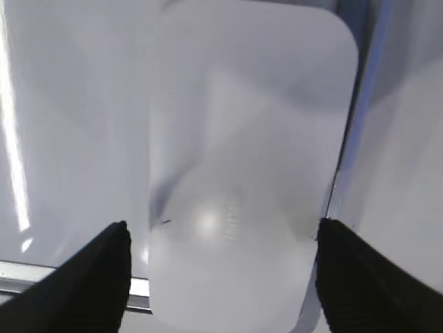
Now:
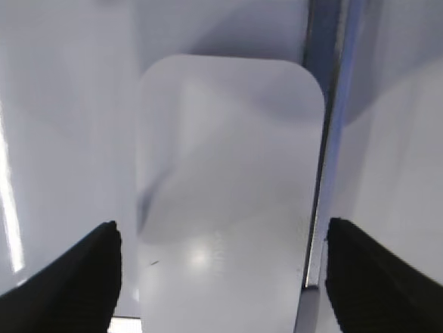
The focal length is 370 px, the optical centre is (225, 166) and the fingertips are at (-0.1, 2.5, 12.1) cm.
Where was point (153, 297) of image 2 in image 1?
[162, 267]
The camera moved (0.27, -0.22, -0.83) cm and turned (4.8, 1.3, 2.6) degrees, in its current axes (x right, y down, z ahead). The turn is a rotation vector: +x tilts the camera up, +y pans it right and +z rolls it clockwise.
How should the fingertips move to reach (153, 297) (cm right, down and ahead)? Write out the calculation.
In image 1: (162, 267)
Lens distortion: small
Corrected for the turn = (162, 267) rotated by (-4.8, -1.3, -2.6) degrees = (157, 305)
Disparity in y = 305 − 297 = 8 px, too small to triangulate
Estimated depth ≈ 14.3 cm
Right of the camera = (x − centre x) × depth ÷ focal length = (153 − 225) × 14.3 ÷ 370 = -2.8 cm
Down from the camera = (y − centre y) × depth ÷ focal length = (297 − 166) × 14.3 ÷ 370 = 5.1 cm
Offset = (right, down, depth) − fingertips = (-2.8, 5.1, 14.3) − (-0.1, 2.5, 12.1) = (-2.7, 2.6, 2.2) cm
Between the fingers? no
